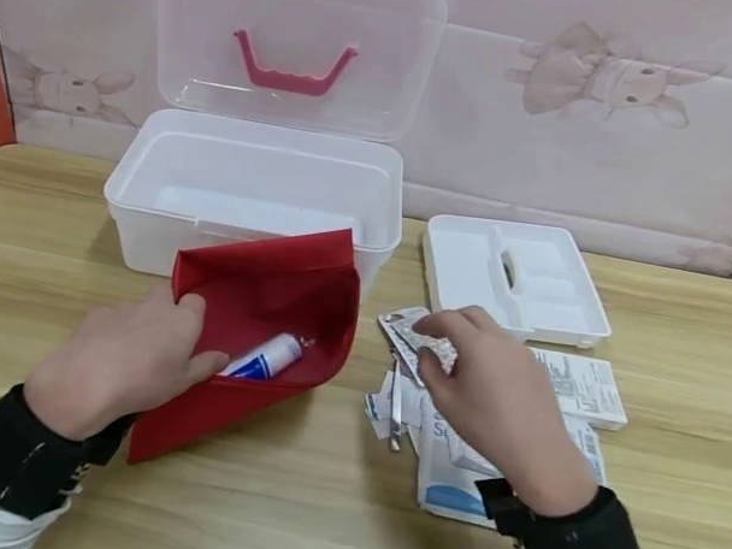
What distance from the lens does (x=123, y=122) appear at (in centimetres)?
65.8

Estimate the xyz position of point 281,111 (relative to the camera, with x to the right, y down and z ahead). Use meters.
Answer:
(-0.094, -0.201, 0.624)

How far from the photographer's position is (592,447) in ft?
1.801

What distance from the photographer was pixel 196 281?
0.458 m

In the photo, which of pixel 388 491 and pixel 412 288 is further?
pixel 412 288

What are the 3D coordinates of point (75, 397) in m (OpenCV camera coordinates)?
(-0.149, 0.070, 0.283)

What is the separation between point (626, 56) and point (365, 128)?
0.263 m

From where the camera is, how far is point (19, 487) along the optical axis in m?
0.275

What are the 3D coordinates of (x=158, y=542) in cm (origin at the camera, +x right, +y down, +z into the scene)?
(-14.8, 21.1, 40.9)

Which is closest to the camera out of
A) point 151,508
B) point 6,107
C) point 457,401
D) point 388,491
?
point 457,401

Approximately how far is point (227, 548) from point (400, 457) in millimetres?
161

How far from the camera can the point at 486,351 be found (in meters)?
0.383

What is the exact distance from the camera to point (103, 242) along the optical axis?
1.927 ft

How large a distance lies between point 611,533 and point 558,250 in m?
0.385

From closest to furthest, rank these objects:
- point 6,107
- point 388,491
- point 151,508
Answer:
point 151,508 → point 388,491 → point 6,107

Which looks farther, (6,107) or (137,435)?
(6,107)

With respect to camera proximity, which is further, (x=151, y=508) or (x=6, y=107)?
(x=6, y=107)

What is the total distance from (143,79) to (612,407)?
1.998 feet

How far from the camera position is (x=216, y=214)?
0.652 m

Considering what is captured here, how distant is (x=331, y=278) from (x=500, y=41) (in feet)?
1.051

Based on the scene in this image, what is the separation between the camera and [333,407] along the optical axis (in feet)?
1.714

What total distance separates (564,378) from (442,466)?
161 millimetres

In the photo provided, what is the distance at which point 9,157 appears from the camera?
64.2 cm
